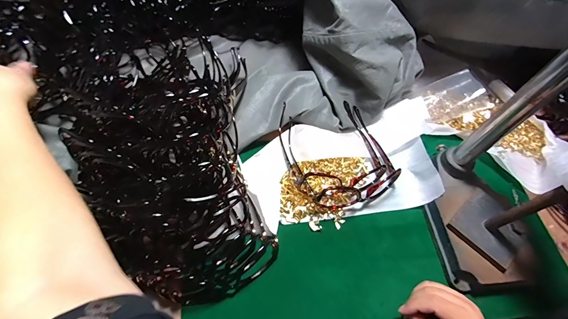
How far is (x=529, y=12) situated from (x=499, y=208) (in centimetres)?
29.0

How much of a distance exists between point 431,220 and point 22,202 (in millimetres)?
446

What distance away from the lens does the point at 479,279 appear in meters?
0.349

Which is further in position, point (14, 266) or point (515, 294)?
point (515, 294)

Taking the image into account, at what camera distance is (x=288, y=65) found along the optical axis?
0.553m

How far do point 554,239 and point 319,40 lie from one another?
1.514 ft

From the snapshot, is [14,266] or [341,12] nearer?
[14,266]

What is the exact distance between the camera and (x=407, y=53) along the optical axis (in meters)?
0.458

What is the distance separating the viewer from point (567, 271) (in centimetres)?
39.0

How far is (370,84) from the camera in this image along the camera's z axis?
0.434 meters

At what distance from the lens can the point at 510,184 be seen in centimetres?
45.3

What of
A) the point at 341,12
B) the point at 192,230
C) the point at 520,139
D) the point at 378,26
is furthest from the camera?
the point at 520,139

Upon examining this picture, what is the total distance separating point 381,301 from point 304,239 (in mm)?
122

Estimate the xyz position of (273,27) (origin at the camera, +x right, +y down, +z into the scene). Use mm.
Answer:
(-22, -266, 566)

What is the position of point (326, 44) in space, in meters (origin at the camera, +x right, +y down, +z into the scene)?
(0.065, -0.175, 0.427)

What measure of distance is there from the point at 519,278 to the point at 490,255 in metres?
0.042

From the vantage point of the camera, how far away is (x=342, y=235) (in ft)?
1.289

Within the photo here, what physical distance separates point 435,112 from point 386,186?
0.599ft

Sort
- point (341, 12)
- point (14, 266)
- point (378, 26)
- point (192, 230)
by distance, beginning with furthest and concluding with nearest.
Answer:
1. point (378, 26)
2. point (341, 12)
3. point (192, 230)
4. point (14, 266)

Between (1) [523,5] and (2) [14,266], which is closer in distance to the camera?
(2) [14,266]

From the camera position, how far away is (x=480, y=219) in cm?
37.7

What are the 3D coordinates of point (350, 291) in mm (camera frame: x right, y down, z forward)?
(85, 169, 360)

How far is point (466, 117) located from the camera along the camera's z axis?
19.40 inches
